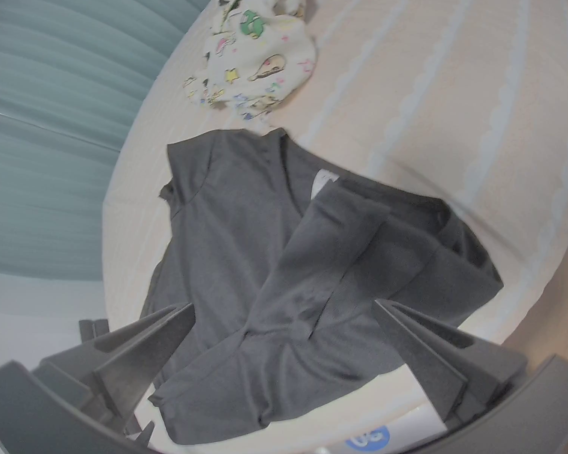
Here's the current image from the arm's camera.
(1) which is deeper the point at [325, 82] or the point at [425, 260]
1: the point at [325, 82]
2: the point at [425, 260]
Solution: 1
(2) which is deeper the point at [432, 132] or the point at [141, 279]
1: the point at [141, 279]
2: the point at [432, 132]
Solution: 1
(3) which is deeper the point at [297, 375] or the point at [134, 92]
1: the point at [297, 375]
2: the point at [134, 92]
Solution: 2
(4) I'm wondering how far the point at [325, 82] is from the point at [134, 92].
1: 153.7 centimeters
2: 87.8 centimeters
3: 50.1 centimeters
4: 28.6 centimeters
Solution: 1
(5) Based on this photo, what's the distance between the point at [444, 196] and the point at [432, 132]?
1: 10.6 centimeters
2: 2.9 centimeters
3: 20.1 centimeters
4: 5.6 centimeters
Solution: 4
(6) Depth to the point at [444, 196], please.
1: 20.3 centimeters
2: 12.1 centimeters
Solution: 2
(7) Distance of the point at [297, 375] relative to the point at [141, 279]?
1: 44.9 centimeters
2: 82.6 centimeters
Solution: 1
